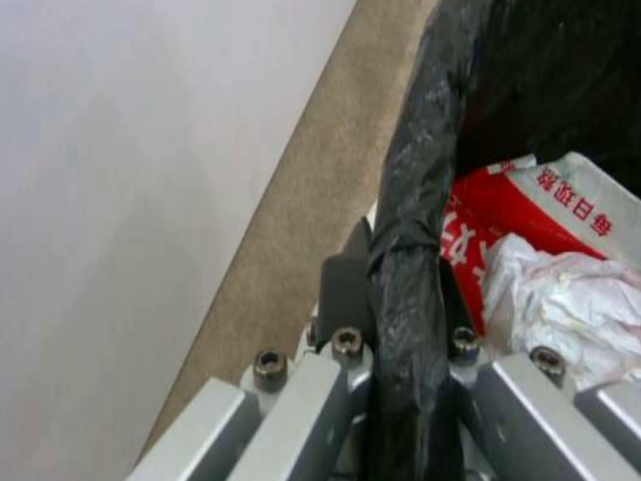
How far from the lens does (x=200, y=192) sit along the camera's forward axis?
0.450 meters

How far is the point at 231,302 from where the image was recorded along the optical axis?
0.555 meters

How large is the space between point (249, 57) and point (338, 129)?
0.266 meters

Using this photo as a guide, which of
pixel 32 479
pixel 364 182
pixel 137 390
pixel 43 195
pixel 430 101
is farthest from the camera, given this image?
pixel 364 182

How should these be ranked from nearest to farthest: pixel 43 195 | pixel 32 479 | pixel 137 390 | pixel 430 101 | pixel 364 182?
pixel 430 101
pixel 43 195
pixel 32 479
pixel 137 390
pixel 364 182

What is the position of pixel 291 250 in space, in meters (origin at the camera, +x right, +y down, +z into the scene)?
(-0.042, 0.012, 0.590)

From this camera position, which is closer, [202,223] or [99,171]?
[99,171]

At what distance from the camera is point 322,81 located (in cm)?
74.5

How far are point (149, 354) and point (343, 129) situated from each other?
42.3 cm

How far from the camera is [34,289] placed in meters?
0.285

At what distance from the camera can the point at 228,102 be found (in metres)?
0.447

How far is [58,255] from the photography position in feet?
0.965

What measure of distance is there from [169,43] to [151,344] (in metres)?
0.248

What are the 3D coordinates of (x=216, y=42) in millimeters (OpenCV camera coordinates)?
(-101, -146, 392)

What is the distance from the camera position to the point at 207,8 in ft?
1.188

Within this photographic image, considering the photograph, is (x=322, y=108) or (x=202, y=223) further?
(x=322, y=108)

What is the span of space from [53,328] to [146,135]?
13.5 centimetres

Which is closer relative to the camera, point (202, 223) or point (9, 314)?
point (9, 314)

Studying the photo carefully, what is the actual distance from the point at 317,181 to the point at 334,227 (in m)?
0.074

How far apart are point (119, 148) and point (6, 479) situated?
21.5 centimetres

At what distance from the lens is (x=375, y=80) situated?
759 millimetres

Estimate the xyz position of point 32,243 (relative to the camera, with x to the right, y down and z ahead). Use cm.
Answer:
(-19.3, 0.2, 27.3)

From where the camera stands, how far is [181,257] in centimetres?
45.5
